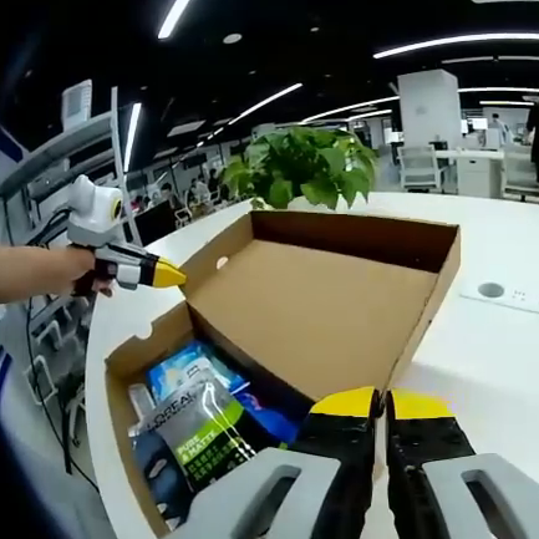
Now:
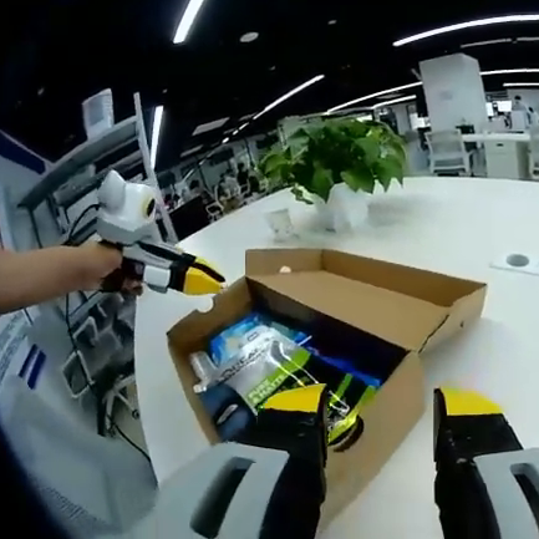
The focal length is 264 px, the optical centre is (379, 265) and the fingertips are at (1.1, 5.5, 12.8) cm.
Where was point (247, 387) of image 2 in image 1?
[176, 441]
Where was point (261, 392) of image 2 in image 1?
[190, 449]
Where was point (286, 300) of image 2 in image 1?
[222, 336]
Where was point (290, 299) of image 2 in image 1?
[225, 337]
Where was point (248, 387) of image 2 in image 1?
[178, 441]
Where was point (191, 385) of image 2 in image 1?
[126, 425]
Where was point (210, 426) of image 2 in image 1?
[141, 481]
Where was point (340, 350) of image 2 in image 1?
[276, 403]
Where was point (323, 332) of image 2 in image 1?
[259, 379]
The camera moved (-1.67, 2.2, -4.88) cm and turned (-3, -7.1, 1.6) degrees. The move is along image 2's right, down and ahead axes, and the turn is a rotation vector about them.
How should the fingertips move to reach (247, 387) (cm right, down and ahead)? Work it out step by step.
In image 1: (176, 441)
Lens distortion: too large to triangulate
Depth ~ 19.5 cm
Right of the camera ~ -11.8 cm
Down from the camera ~ 10.9 cm
From the fingertips = (right, down, depth) - fingertips = (-11.8, 10.9, 19.5) - (1.1, 5.5, 12.8) = (-12.9, 5.4, 6.7) cm
Would closing now pinch that exact spot? no
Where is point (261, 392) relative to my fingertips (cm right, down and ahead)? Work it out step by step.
In image 1: (190, 449)
Lens distortion: too large to triangulate
Depth ~ 19.1 cm
Right of the camera ~ -10.2 cm
Down from the camera ~ 10.9 cm
From the fingertips = (right, down, depth) - fingertips = (-10.2, 10.9, 19.1) - (1.1, 5.5, 12.8) = (-11.3, 5.4, 6.3) cm
Would closing now pinch that exact spot? no
